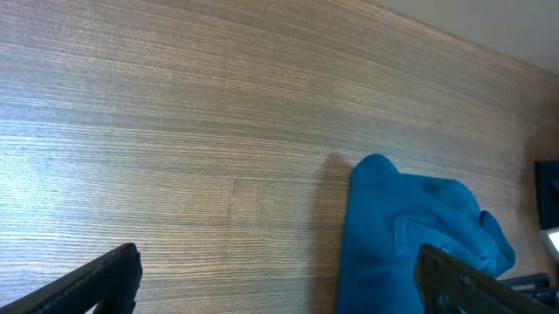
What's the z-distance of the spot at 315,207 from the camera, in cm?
33 cm
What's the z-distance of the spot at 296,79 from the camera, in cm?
35 cm
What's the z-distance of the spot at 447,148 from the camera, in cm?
43 cm
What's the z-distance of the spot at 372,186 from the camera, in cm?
34 cm
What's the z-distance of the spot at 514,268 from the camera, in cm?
44 cm
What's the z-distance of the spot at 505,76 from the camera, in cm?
51 cm
